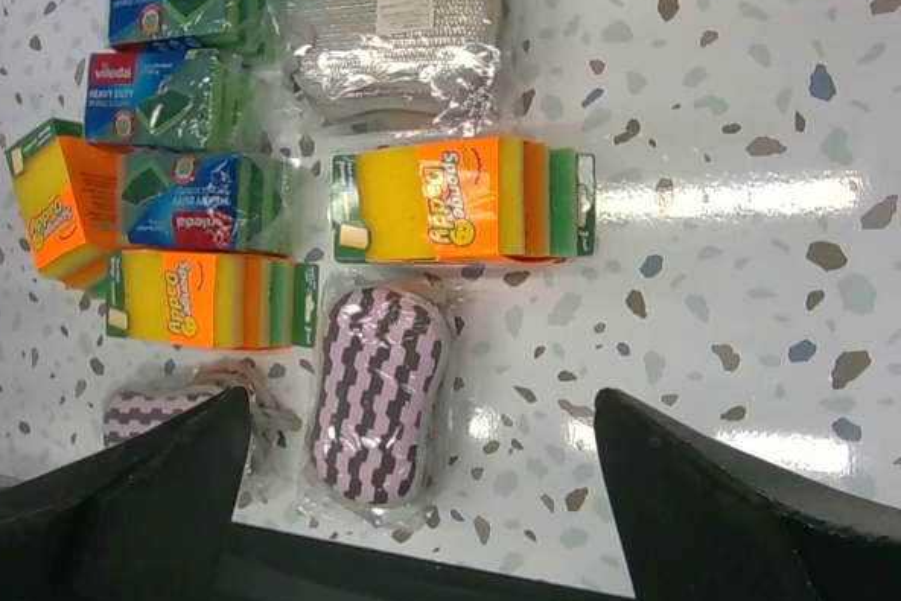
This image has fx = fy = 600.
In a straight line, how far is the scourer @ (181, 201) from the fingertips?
36 cm
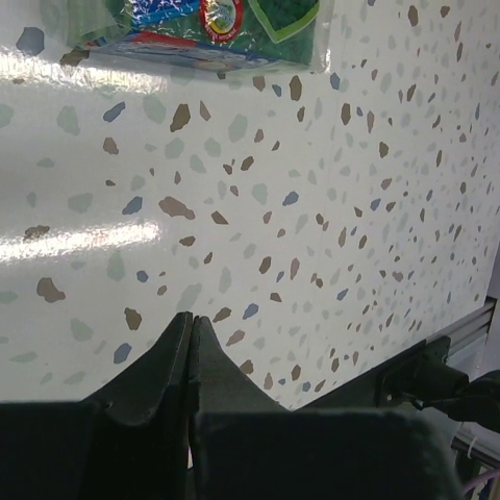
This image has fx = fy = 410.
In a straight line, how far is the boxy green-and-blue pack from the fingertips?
14 cm
